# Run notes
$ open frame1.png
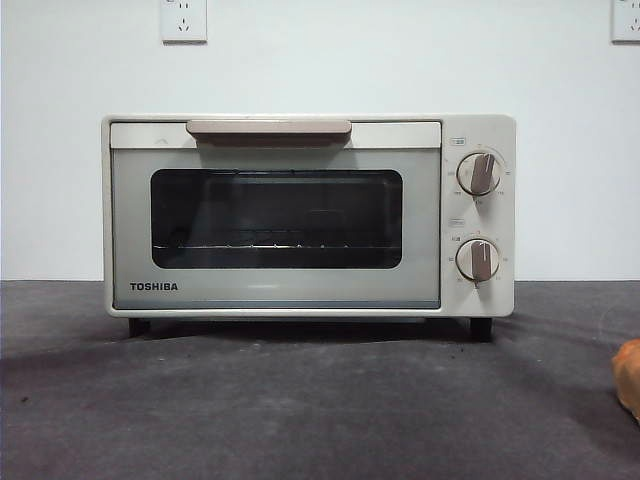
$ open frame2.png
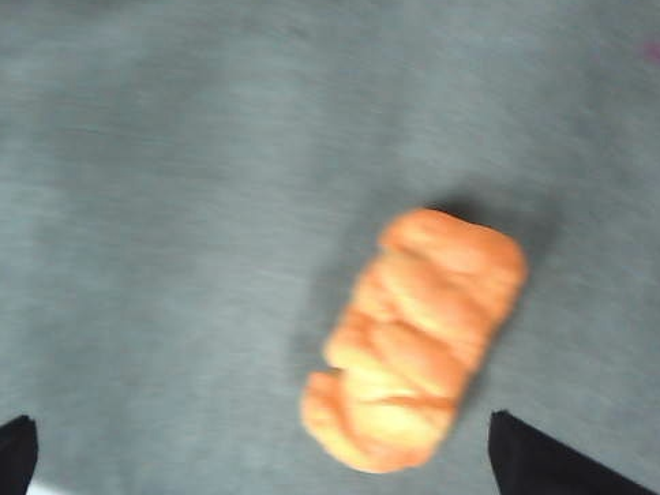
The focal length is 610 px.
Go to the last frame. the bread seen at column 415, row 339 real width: 2 in
